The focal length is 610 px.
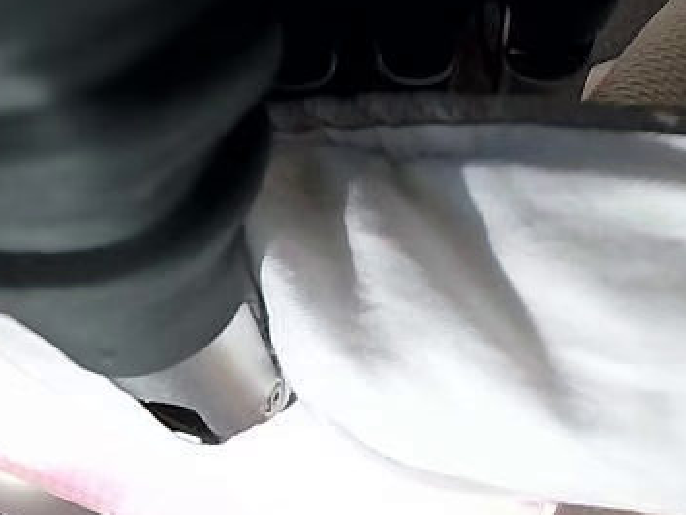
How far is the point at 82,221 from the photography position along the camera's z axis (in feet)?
0.24

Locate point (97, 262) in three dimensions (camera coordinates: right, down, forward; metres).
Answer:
(-0.030, 0.001, 0.076)

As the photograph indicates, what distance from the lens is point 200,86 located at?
2.76 inches

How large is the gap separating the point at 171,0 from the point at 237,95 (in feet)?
0.04

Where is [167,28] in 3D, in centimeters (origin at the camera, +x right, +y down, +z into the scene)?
(-1.8, -2.2, 6.6)

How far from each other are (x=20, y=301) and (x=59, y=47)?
33 millimetres

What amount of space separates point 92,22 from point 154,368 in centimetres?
4.9

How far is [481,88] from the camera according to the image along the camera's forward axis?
99 mm

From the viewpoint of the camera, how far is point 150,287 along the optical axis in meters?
0.08

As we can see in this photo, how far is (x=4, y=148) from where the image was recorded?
6.4 cm

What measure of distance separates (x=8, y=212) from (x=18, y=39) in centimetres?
2.0

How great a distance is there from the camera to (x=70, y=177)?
6.7cm

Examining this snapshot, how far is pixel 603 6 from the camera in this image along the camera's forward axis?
10.2 centimetres

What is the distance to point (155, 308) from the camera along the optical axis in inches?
3.32

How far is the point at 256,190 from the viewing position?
0.282 ft

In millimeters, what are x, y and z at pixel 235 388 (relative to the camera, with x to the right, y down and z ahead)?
(-18, 21, 98)
